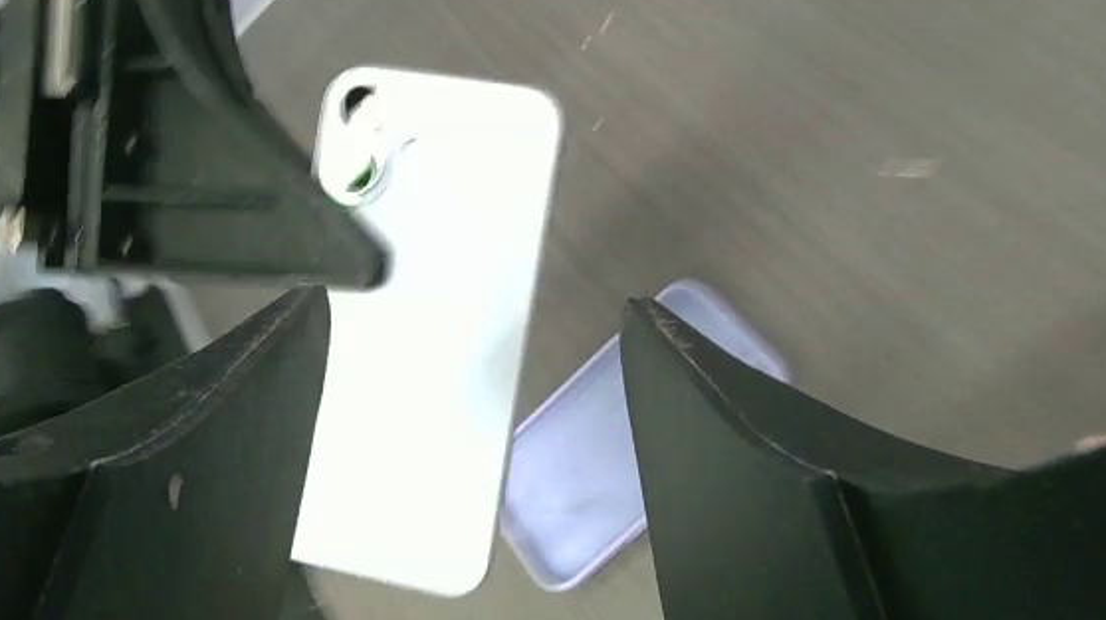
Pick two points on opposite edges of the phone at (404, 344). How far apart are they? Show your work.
True size: about 14.5 cm
Opposite edges: (366, 576), (449, 76)
Apparent size = sqrt((449 - 366)^2 + (576 - 76)^2) = 507 px
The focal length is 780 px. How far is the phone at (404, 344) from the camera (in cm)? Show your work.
Depth = focal length * true size / apparent size = 780 * 14.5 / 507 = 22.3 cm
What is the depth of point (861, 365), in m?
0.342
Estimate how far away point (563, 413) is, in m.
0.390
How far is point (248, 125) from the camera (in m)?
0.226
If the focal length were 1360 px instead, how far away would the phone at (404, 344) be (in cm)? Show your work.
Depth = focal length * true size / apparent size = 1360 * 14.5 / 507 = 38.9 cm
